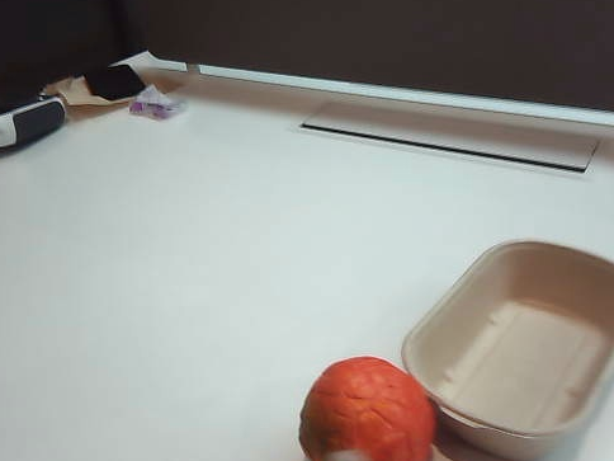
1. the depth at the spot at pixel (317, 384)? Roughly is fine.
Around 328mm.
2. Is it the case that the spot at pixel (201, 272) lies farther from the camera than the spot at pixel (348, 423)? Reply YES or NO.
YES
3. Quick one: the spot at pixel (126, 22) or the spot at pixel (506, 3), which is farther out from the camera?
I'd go with the spot at pixel (126, 22).
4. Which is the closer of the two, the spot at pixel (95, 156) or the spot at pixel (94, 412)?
The spot at pixel (94, 412) is nearer the lens.
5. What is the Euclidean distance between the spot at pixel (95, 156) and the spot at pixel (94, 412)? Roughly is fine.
Somewhere around 458mm.
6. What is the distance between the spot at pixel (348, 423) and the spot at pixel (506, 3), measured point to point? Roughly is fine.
576mm or so.
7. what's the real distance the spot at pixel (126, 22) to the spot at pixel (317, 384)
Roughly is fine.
Roughly 1074mm.
